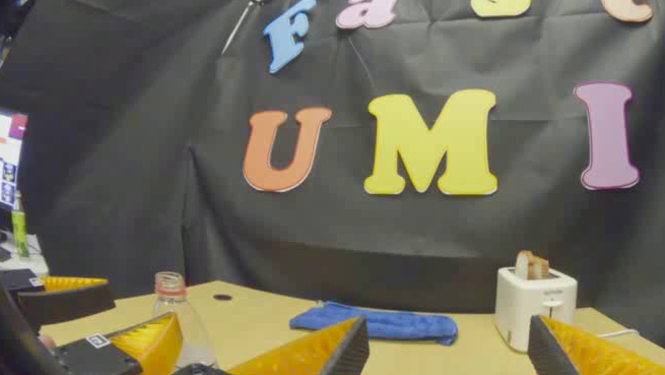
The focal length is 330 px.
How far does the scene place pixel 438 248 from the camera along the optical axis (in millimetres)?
751

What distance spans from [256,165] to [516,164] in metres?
0.82

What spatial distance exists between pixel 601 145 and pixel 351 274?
74.2 cm

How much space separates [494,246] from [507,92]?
0.46 m

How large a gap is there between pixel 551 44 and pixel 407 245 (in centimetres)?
76.0

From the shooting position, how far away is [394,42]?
93.3cm

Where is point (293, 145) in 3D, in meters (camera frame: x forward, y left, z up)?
(1.036, 0.130, 0.147)

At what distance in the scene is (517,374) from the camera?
0.38m

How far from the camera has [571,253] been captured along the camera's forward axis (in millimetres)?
589

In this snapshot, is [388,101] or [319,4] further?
[319,4]

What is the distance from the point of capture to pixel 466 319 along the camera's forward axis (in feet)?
2.24

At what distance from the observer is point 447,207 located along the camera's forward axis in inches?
29.79

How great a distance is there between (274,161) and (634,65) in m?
1.12

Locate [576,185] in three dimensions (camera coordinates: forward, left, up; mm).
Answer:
(581, -547, 1)

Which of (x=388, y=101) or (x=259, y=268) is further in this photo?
(x=259, y=268)

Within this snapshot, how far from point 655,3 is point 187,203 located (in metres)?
1.82

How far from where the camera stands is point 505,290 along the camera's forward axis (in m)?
0.55

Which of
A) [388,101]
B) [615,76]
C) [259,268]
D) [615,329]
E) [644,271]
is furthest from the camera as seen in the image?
[259,268]

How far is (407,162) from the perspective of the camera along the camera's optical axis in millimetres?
833

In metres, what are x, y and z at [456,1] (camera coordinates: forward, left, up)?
(0.869, -0.357, 0.722)

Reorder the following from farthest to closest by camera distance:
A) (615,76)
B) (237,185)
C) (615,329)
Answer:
(237,185) → (615,76) → (615,329)

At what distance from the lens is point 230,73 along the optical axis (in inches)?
51.12

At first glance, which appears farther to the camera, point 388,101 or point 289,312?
point 388,101
